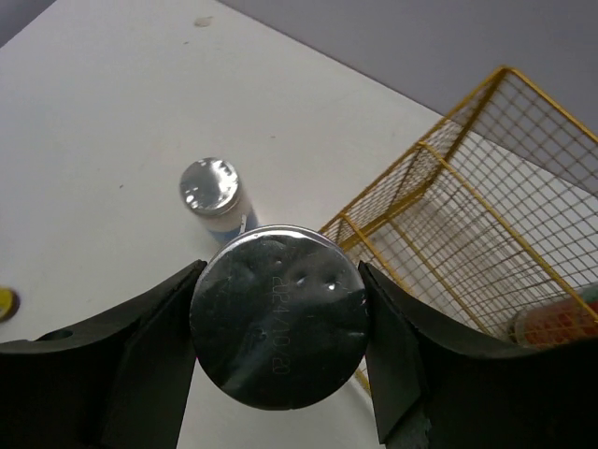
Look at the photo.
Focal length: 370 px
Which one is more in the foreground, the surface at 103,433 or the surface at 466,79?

The surface at 103,433.

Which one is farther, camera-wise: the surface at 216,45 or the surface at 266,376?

The surface at 216,45.

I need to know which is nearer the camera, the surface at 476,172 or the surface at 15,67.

The surface at 476,172.

